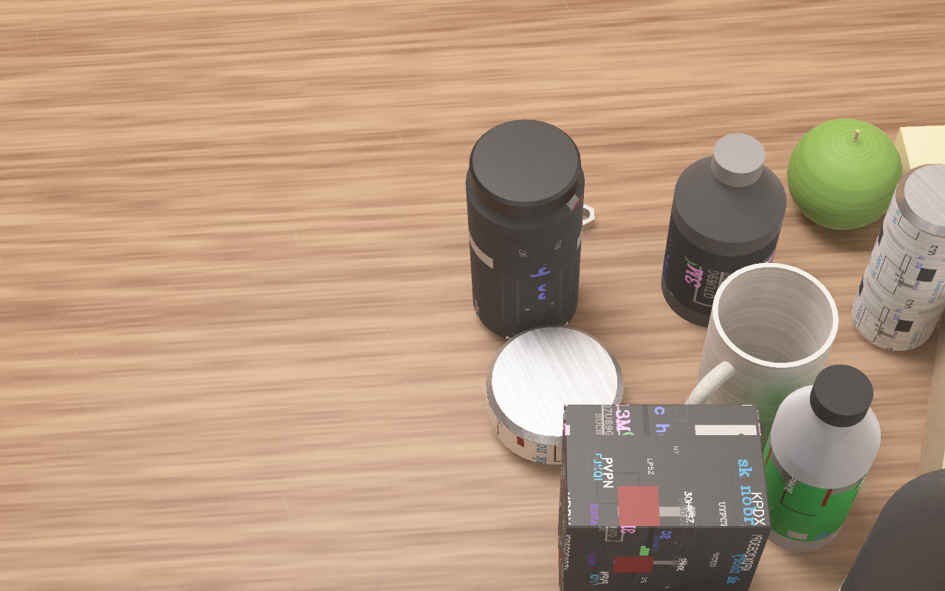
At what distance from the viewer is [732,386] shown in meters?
0.777

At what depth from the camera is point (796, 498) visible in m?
0.740

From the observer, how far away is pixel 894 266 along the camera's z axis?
0.798 meters

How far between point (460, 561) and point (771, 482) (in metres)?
0.189

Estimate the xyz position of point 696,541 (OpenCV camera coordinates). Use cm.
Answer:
(10.8, 11.9, 64.7)

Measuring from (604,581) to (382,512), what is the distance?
6.91 inches

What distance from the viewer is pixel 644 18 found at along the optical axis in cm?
103.6

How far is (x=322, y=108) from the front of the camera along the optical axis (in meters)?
0.997

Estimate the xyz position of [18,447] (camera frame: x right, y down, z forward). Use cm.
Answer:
(-28.8, 9.6, 85.0)

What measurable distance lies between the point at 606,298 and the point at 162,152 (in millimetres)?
344

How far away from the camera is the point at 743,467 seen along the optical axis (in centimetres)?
64.9

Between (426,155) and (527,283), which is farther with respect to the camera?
(426,155)

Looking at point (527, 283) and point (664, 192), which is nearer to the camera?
point (527, 283)

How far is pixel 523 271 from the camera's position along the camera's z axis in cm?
80.5

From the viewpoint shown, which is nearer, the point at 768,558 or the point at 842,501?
the point at 842,501

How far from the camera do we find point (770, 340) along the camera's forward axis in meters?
0.844

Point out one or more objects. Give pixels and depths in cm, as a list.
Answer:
- jar (525, 226): 76.9 cm
- bottle (720, 224): 79.8 cm

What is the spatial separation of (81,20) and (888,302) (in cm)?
64.9
